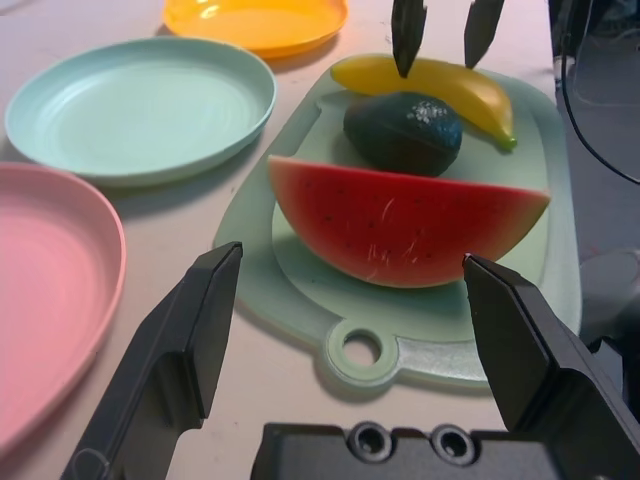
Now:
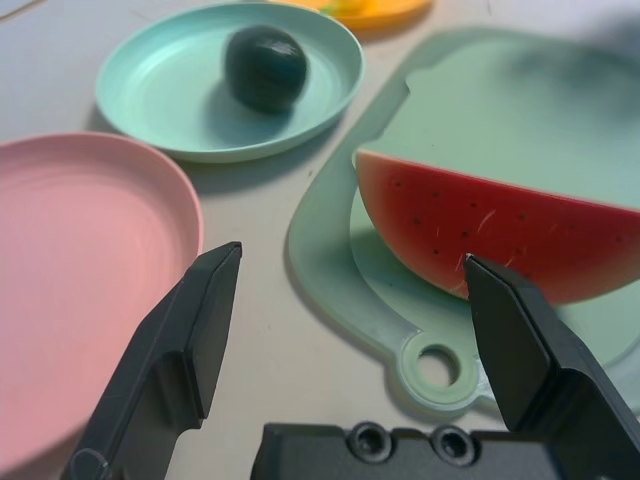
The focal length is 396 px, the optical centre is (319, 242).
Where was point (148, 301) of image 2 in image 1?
[72, 324]
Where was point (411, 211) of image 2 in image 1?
[322, 208]
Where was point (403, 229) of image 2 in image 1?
[317, 226]
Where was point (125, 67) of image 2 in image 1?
[36, 100]
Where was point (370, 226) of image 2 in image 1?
[290, 231]
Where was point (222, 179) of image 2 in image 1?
[145, 201]
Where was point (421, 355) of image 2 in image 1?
[346, 340]
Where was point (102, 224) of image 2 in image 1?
[18, 255]
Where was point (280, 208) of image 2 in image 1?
[205, 224]
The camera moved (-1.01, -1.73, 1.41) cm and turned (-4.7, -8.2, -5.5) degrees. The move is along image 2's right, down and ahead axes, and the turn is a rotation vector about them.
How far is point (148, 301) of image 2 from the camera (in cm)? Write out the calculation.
Match in image 1: (72, 324)
Lens distortion: small
Without the rotation = (72, 324) rotated by (4.7, 8.2, 5.5) degrees = (142, 267)
Disparity in y = 267 - 301 = -34 px
Pixels from centre = 267 - 242 = 25 px
Depth = (focal length * move down - pixels from centre * move ahead) / disparity = (396 * (-1.73) - 25 * 1.41) / (-34) = (-685.08 - 35.25) / (-34) = -720.33 / (-34) = 21.2 cm
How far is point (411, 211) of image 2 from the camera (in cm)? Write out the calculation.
Match in image 1: (322, 208)
Lens distortion: small
Without the rotation = (322, 208) rotated by (4.7, 8.2, 5.5) degrees = (384, 178)
Disparity in y = 178 - 211 = -33 px
Pixels from centre = 178 - 242 = -64 px
Depth = (focal length * move down - pixels from centre * move ahead) / disparity = (396 * (-1.73) - (-64) * 1.41) / (-33) = (-685.08 - (-90.24)) / (-33) = -594.84 / (-33) = 18.0 cm
